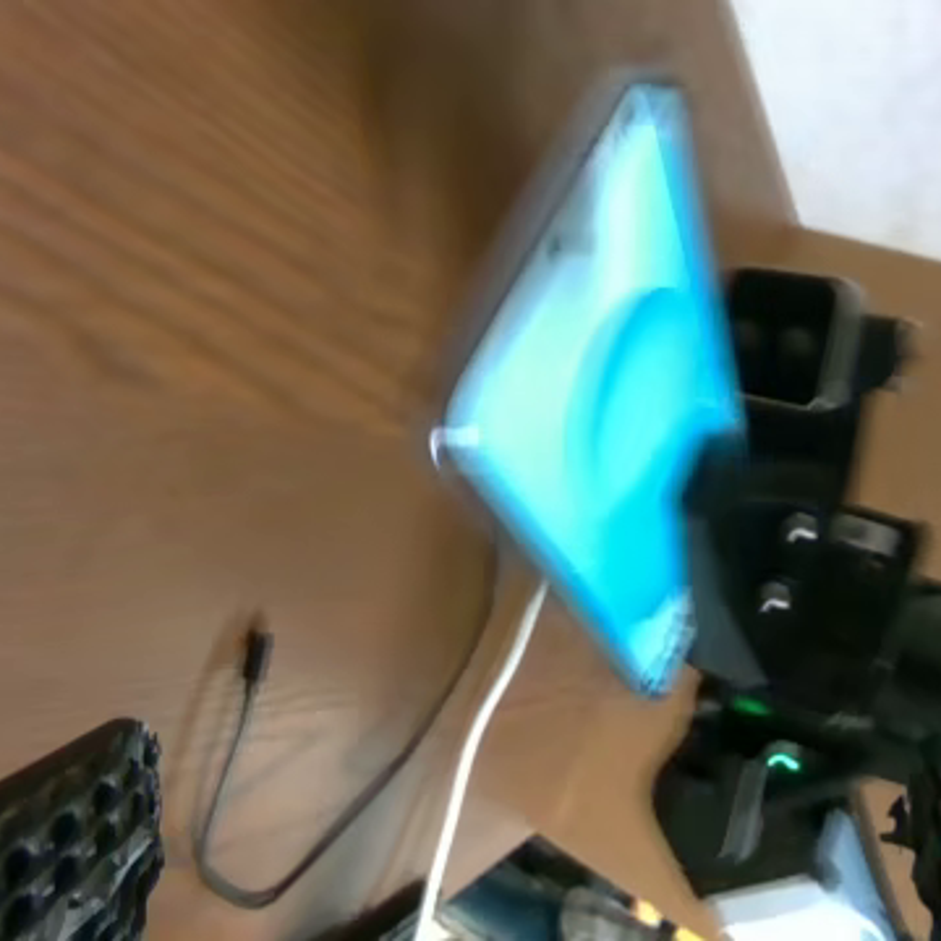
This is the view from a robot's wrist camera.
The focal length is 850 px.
tool tip to the phone at (597, 388): 6.1 centimetres
